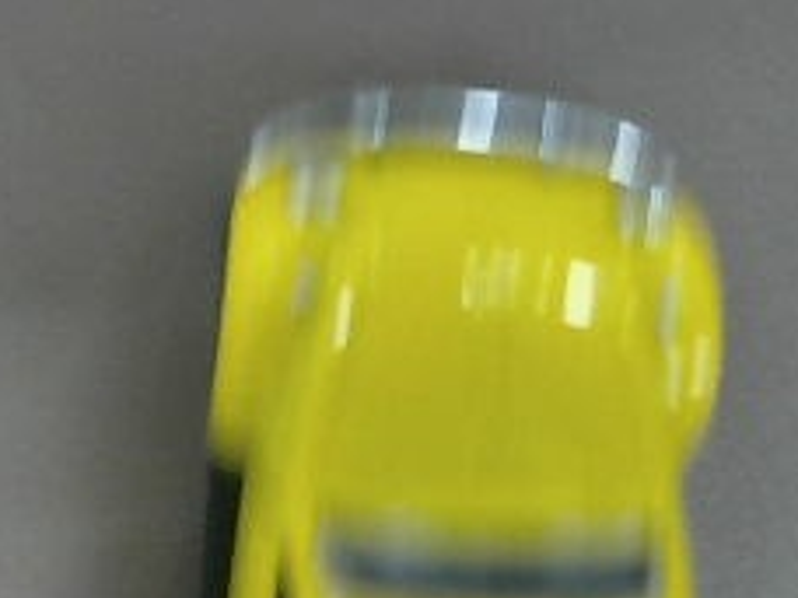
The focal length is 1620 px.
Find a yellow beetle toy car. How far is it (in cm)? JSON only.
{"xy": [467, 347], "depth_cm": 13.7}
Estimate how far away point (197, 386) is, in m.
0.172
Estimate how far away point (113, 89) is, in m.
0.173
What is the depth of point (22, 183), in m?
0.171
